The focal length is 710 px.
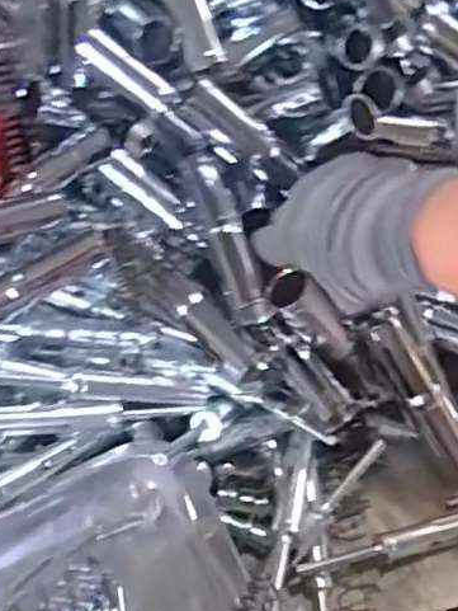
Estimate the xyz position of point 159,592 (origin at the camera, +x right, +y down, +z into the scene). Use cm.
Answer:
(-4.2, 17.1, 41.0)

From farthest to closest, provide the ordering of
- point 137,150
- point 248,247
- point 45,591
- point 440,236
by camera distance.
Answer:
point 137,150, point 248,247, point 45,591, point 440,236

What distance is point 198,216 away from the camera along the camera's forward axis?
0.487 meters

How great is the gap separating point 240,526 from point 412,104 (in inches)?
12.69

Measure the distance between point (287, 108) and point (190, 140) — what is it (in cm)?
7.4

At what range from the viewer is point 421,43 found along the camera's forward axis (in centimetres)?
51.6

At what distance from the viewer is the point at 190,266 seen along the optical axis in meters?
0.495

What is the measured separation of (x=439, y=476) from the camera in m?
0.476

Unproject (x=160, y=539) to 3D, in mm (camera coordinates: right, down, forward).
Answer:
(-43, 145, 429)

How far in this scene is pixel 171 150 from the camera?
515 mm

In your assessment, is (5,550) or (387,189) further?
(5,550)

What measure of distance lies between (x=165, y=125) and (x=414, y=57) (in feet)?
0.607

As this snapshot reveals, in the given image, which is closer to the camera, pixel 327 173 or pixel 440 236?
pixel 440 236

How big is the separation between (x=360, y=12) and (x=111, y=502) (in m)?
0.388

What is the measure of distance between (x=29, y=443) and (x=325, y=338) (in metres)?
0.203

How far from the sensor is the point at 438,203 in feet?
1.226

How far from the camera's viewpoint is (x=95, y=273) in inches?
18.59

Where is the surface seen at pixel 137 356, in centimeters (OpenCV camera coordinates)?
(-5.8, 3.3, 45.5)

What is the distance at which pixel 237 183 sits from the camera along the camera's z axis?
514 millimetres

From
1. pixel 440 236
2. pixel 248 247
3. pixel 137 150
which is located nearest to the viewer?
pixel 440 236

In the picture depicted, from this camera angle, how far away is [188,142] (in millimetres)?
513

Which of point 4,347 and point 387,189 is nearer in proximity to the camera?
point 387,189

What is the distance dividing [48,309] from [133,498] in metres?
0.139
